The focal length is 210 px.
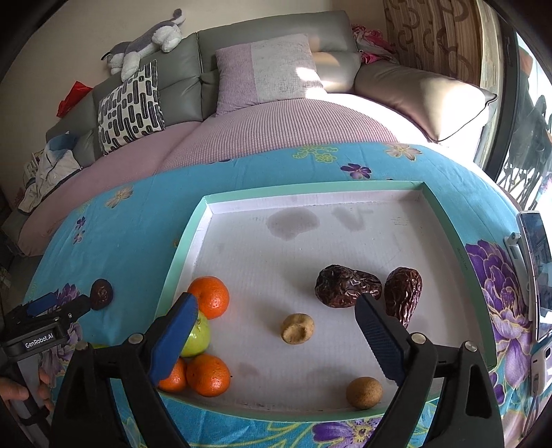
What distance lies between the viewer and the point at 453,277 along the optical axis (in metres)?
0.158

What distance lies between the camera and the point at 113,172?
1.779ft

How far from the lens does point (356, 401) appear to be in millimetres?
105

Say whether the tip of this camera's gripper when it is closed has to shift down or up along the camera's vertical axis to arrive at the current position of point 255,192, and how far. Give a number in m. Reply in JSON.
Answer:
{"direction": "up", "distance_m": 0.092}

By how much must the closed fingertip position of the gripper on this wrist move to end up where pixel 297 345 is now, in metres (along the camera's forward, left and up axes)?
(0.027, -0.018, -0.052)

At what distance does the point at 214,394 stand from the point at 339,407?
0.095 m

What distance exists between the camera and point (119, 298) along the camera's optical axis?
212 millimetres

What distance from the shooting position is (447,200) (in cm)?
22.7

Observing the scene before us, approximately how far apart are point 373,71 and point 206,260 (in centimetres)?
95.0

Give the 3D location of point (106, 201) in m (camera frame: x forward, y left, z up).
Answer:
(0.390, 0.411, 0.086)

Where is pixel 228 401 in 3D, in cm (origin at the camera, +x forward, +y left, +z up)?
(13.1, 3.8, -13.4)

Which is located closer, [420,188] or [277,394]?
[277,394]

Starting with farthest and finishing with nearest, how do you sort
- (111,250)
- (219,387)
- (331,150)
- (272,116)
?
1. (272,116)
2. (331,150)
3. (111,250)
4. (219,387)

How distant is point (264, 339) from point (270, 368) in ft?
0.089

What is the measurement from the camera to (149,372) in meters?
0.054

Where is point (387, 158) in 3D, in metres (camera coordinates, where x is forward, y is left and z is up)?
(0.314, -0.198, 0.138)

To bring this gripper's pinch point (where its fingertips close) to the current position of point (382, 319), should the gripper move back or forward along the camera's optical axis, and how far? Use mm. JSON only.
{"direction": "back", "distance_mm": 49}

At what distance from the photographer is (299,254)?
21.5 cm

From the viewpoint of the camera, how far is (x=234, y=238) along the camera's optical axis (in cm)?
24.5

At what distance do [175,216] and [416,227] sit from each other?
0.337m

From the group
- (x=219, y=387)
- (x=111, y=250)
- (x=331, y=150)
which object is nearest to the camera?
(x=219, y=387)

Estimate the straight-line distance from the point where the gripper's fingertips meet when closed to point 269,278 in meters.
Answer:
0.073

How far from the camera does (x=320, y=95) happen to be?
2.015 ft

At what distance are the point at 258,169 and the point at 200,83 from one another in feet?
2.777

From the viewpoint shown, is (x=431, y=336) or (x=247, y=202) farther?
(x=247, y=202)

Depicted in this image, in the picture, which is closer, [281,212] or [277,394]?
[277,394]

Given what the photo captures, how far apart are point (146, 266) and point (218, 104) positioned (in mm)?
681
